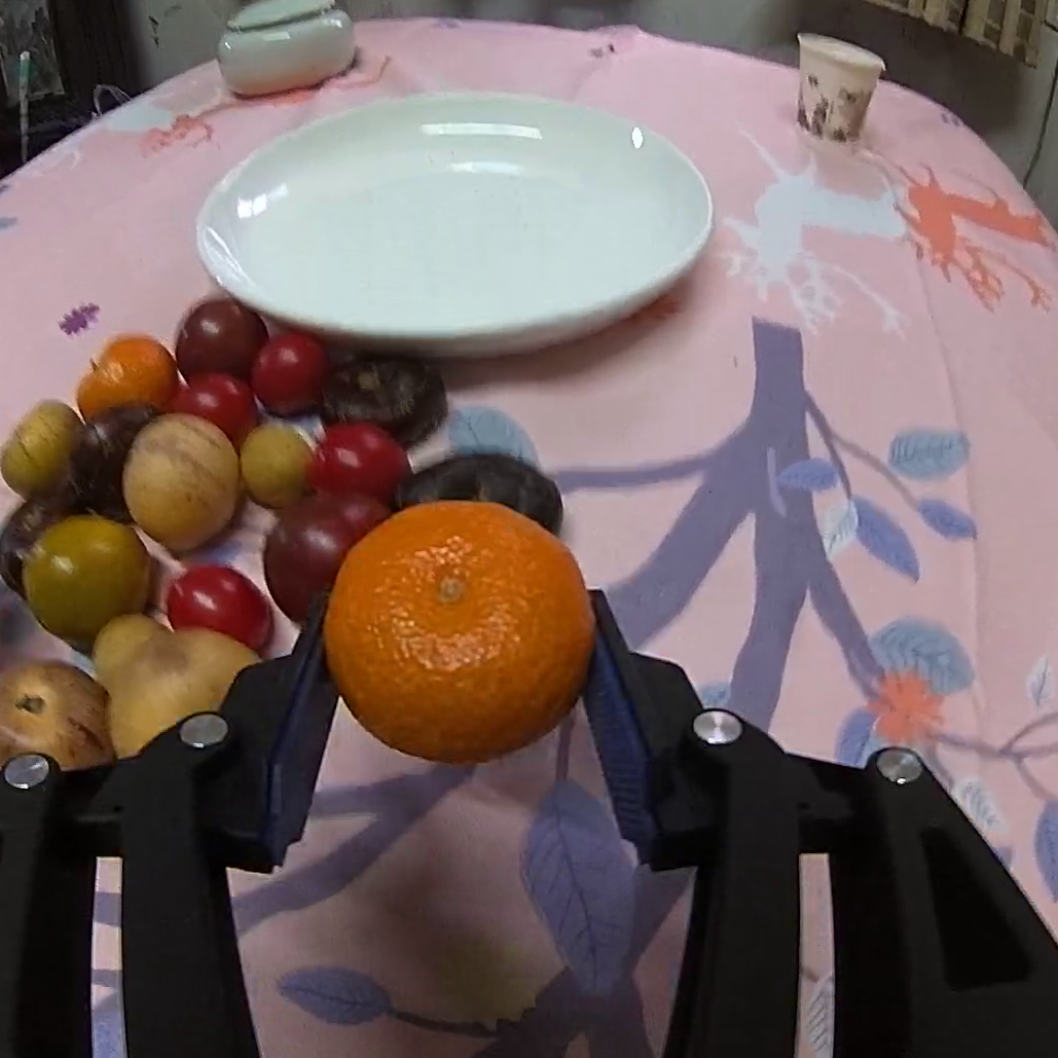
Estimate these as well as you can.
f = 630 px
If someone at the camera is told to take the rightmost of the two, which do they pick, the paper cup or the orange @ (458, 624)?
the paper cup
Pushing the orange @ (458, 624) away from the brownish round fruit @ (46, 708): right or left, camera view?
right
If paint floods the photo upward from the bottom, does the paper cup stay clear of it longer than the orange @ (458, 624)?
yes
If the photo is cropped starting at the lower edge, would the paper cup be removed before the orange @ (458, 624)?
no
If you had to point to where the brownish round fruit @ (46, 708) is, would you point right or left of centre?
left
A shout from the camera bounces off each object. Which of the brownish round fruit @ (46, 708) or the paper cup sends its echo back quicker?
the brownish round fruit
